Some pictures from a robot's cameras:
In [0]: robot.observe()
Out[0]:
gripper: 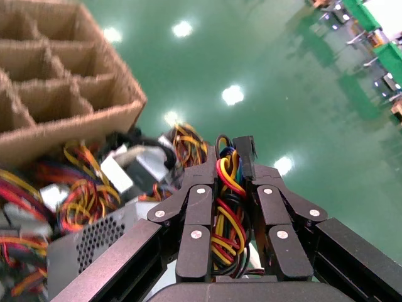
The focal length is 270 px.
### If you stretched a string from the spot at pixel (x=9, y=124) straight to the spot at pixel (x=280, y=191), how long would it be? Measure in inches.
20.1

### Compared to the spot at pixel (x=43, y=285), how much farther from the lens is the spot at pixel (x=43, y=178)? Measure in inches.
3.3

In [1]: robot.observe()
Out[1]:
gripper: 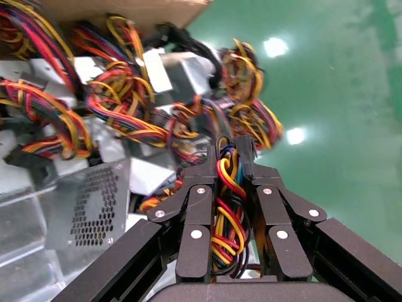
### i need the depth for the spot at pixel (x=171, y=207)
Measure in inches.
4.2

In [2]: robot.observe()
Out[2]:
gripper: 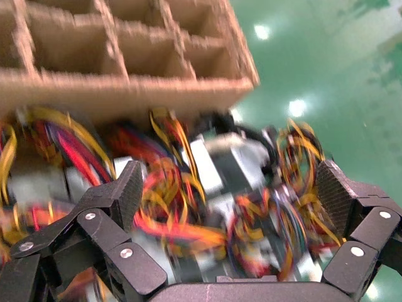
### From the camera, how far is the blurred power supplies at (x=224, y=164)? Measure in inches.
15.3

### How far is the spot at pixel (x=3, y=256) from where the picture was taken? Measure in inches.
8.5

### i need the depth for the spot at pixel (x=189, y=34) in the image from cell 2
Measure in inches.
19.2

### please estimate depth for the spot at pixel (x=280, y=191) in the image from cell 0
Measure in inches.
4.5

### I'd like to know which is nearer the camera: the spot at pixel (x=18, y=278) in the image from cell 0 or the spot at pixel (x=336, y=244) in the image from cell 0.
spot at pixel (x=336, y=244) in the image from cell 0

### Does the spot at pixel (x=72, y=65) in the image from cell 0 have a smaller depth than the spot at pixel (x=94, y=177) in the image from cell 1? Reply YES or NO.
NO.

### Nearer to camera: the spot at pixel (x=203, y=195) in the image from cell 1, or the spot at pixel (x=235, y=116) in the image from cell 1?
spot at pixel (x=203, y=195) in the image from cell 1

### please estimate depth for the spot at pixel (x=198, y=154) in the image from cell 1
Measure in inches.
15.7

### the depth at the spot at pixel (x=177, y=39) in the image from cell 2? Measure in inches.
15.4

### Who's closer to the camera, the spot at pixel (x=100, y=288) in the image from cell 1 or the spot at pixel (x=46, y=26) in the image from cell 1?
spot at pixel (x=100, y=288) in the image from cell 1

